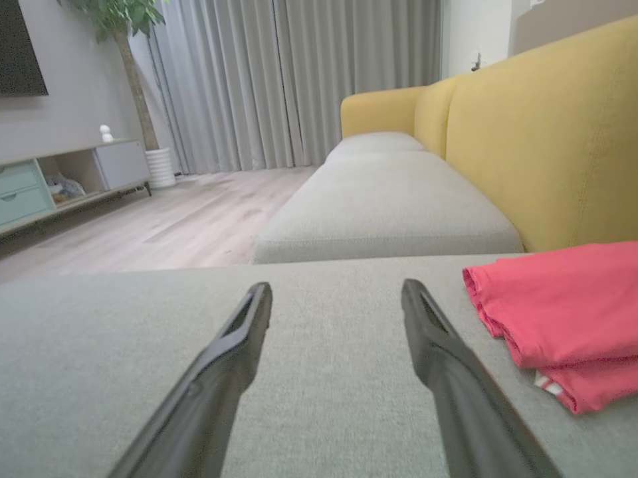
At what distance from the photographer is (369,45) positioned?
10.452ft

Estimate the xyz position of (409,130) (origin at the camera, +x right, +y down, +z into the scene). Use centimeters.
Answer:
(69.8, -83.7, 257.6)

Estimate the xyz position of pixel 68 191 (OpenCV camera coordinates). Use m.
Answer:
(-1.733, -0.328, 2.341)

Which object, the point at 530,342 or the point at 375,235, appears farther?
the point at 375,235

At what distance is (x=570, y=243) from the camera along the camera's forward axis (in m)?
0.532

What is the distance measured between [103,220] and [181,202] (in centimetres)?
53.3

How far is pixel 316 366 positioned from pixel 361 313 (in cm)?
8.0

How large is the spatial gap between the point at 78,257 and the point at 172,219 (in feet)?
1.964

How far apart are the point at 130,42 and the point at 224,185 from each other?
66.87 inches

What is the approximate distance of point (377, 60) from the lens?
3.219 metres

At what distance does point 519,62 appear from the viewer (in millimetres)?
789

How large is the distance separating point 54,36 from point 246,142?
1.730 meters

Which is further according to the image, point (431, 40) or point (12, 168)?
point (431, 40)

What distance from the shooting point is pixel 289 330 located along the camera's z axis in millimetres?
299

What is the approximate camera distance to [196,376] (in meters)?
0.073

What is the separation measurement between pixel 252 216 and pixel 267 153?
185.1 cm

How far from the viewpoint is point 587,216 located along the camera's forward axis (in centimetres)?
50.3

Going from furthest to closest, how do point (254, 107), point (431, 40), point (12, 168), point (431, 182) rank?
point (254, 107)
point (431, 40)
point (12, 168)
point (431, 182)

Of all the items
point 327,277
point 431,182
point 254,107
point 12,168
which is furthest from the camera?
point 254,107

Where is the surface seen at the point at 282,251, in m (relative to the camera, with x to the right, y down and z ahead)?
(-0.072, 0.025, 0.664)

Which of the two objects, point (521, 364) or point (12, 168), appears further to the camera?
point (12, 168)

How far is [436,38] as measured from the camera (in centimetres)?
307.8

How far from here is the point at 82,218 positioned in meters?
2.437
